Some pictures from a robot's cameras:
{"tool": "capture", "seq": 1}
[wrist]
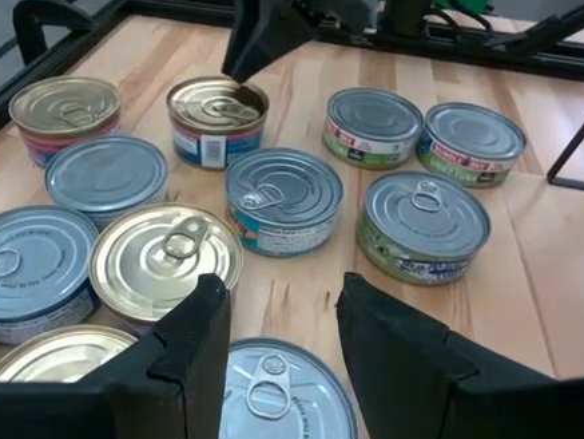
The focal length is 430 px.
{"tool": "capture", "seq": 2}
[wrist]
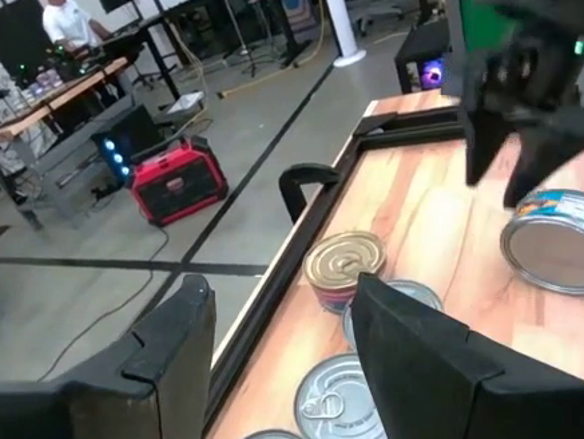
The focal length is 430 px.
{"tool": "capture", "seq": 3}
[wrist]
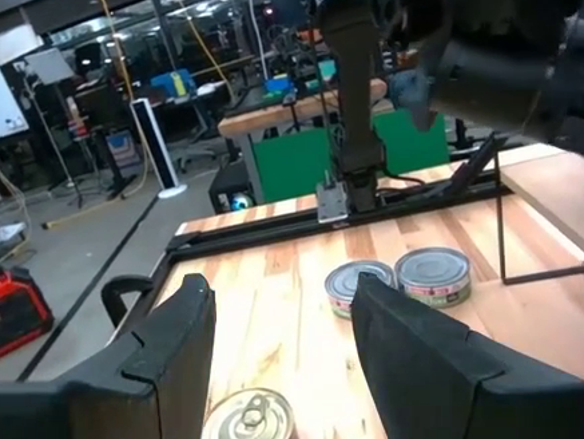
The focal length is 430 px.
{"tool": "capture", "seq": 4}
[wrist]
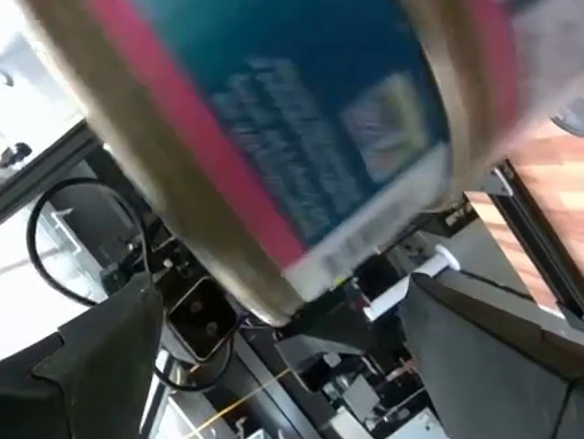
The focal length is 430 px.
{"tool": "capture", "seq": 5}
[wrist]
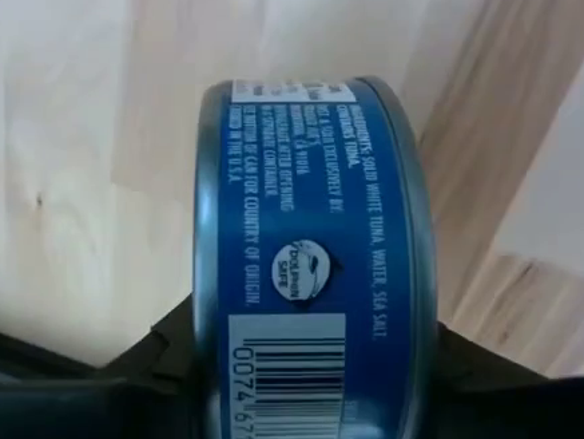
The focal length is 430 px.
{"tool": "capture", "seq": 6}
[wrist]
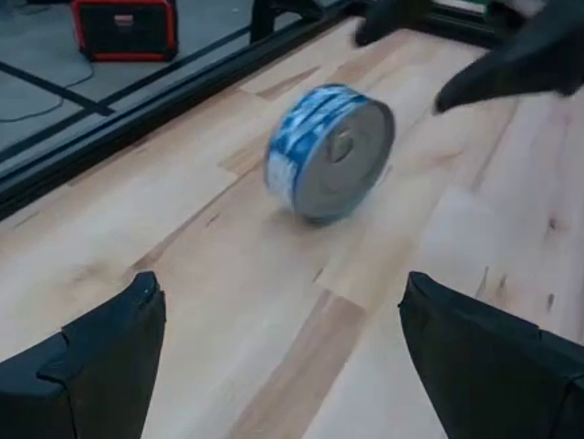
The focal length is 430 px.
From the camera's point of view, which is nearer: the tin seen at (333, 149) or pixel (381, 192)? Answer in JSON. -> {"result": "tin seen at (333, 149)"}
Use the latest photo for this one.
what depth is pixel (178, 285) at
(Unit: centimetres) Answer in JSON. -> {"result_cm": 25.1}
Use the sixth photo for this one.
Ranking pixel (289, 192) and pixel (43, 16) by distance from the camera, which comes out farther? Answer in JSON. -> {"result": "pixel (43, 16)"}
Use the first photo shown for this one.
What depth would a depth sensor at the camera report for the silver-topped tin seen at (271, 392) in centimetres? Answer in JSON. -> {"result_cm": 21.0}
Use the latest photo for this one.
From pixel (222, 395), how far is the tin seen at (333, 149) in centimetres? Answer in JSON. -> {"result_cm": 15.0}
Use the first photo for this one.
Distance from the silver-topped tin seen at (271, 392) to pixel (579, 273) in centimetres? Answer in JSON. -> {"result_cm": 25.8}
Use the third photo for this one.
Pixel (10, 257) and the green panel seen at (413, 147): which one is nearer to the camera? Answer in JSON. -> {"result": "green panel seen at (413, 147)"}
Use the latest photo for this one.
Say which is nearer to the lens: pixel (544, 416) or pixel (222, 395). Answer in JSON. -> {"result": "pixel (544, 416)"}
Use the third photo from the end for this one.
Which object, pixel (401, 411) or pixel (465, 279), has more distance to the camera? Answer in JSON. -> {"result": "pixel (401, 411)"}
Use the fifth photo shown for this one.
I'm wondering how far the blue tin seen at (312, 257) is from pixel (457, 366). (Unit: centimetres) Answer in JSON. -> {"result_cm": 2.6}
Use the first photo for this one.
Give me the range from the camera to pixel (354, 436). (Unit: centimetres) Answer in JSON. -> {"result_cm": 20.0}
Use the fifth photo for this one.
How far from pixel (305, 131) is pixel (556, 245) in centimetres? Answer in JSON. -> {"result_cm": 11.2}
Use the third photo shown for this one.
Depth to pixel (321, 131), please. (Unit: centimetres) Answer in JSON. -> {"result_cm": 189.2}
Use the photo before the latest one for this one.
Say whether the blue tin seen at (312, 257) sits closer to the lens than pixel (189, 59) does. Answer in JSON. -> {"result": true}
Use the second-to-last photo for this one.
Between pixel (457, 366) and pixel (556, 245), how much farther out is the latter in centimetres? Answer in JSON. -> {"result_cm": 8.4}
